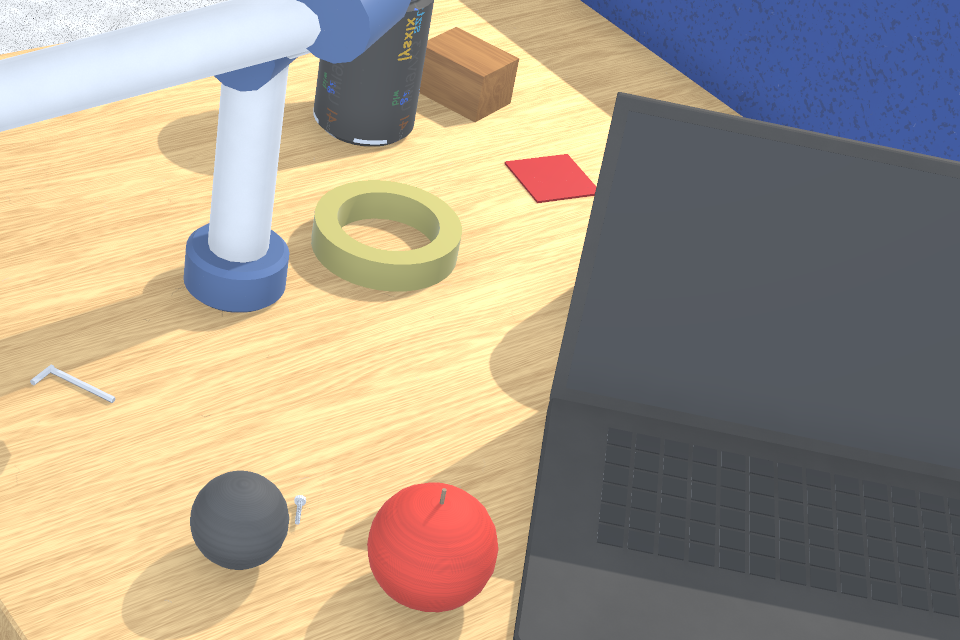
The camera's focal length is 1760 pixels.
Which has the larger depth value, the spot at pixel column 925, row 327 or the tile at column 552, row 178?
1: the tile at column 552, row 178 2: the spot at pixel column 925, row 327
1
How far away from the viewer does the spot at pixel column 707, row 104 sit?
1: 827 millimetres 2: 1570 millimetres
2
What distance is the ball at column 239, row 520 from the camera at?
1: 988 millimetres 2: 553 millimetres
1
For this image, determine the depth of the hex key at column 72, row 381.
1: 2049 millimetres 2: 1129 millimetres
2
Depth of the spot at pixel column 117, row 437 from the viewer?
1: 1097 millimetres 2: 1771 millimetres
1
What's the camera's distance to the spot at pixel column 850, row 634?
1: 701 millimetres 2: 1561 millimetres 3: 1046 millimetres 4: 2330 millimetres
3
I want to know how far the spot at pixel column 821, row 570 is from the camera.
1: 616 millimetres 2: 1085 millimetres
2
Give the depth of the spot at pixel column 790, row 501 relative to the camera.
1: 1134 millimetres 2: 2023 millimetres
1
